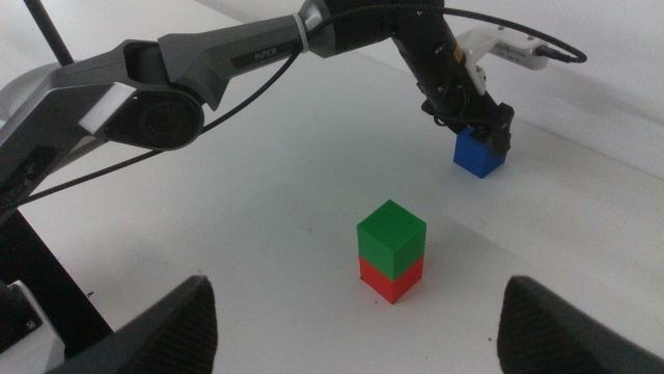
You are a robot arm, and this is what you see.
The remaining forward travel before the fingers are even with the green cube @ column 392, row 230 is 12 inches.
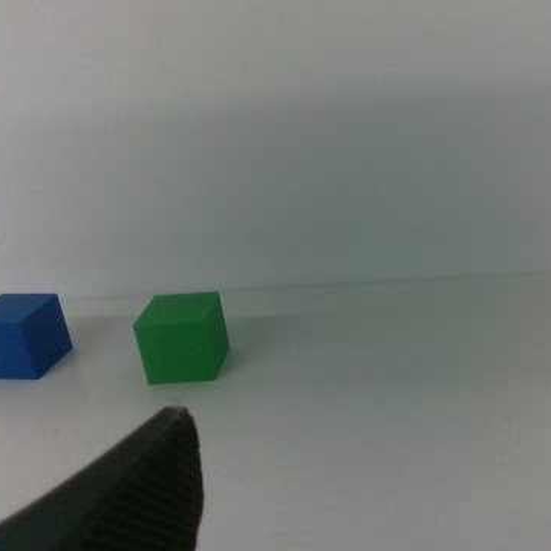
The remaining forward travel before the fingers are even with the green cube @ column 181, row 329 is 14 inches.
